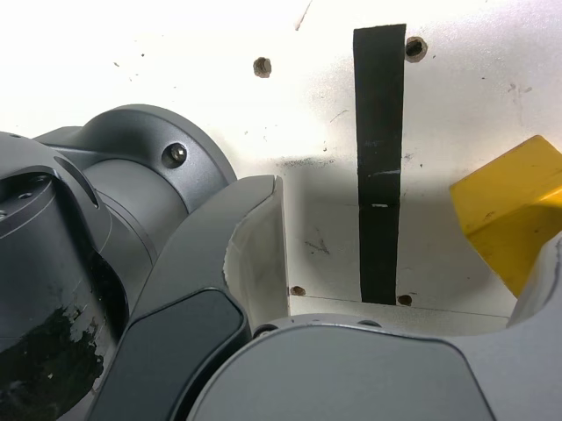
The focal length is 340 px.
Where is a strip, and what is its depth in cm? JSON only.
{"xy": [378, 46], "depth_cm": 13.8}
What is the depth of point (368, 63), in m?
0.14
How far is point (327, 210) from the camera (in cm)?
18.3
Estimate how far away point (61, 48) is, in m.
0.18
